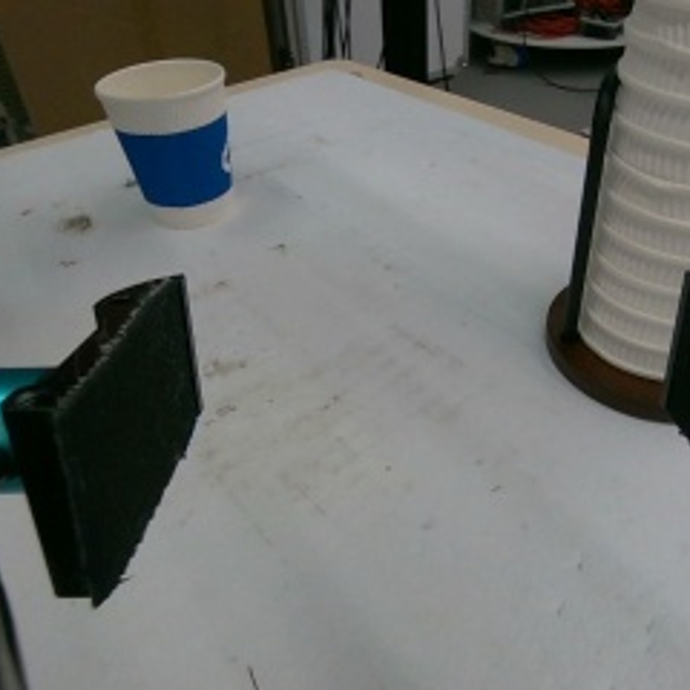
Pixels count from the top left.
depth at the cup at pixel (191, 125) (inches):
15
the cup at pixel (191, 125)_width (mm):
64
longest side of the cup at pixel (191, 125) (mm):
112
